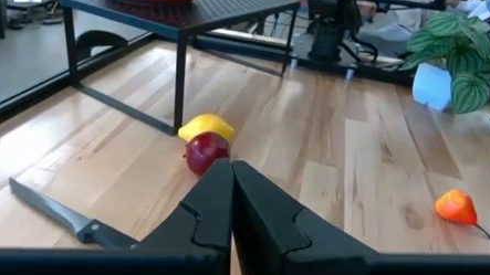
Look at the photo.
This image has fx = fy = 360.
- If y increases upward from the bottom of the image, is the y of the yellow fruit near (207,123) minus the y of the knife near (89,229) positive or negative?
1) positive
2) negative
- 1
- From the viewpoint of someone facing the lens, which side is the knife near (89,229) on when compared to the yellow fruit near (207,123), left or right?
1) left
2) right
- 2
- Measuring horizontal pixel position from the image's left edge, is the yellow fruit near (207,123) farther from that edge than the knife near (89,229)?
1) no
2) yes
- 2
